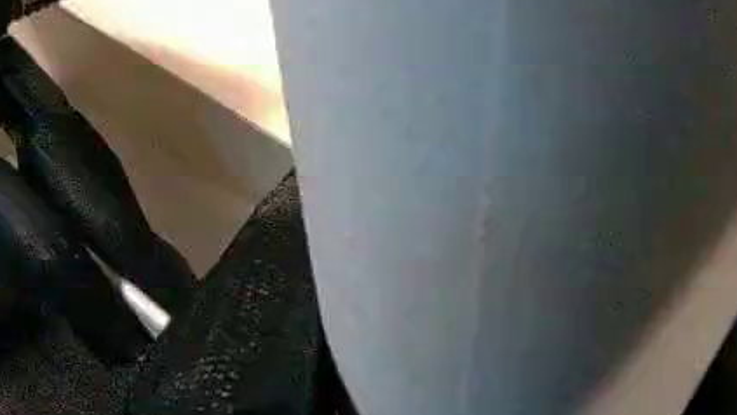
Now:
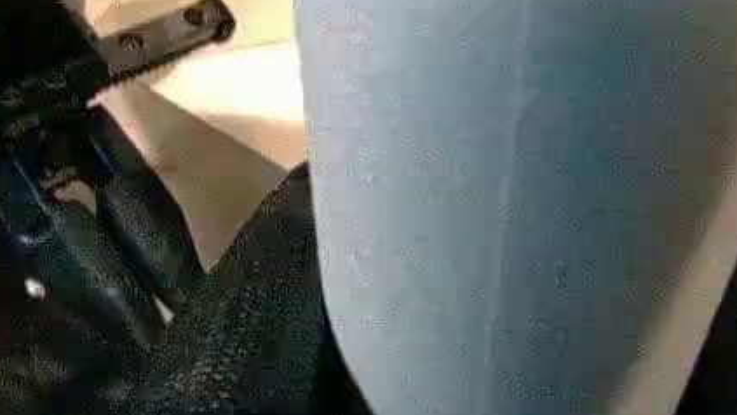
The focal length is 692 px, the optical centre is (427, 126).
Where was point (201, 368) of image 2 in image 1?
on the gripper
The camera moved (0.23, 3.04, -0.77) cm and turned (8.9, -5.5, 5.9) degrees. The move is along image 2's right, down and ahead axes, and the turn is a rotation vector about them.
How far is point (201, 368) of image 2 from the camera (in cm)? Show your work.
In image 1: it moves with the camera, so can't triangulate
Estimated depth ≈ 6.5 cm
